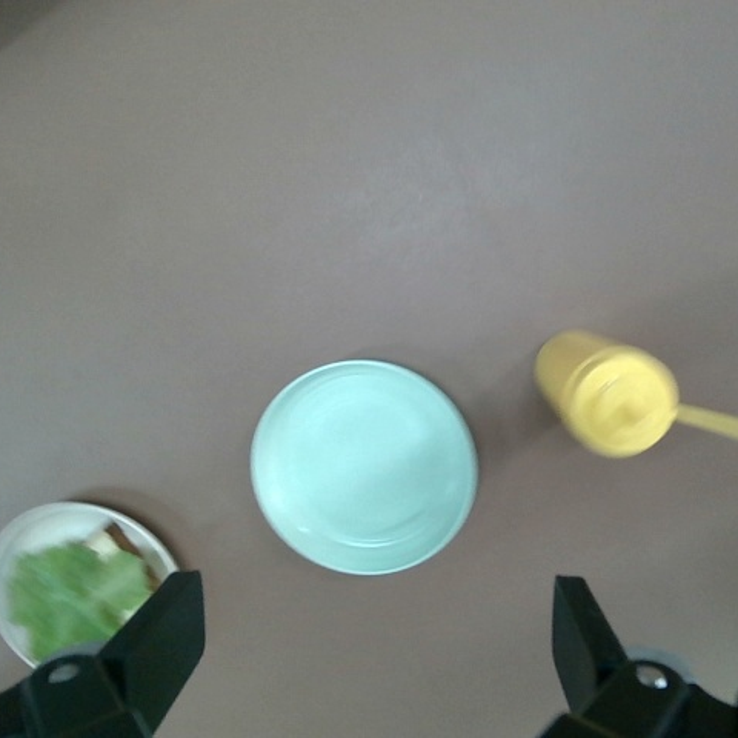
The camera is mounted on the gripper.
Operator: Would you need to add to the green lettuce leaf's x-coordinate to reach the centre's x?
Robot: yes
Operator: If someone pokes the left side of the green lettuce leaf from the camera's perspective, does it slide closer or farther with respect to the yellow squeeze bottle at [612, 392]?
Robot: closer
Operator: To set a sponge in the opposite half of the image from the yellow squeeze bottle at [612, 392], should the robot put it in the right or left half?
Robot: left
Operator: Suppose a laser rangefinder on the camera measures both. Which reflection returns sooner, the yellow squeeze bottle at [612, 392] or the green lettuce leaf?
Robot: the yellow squeeze bottle
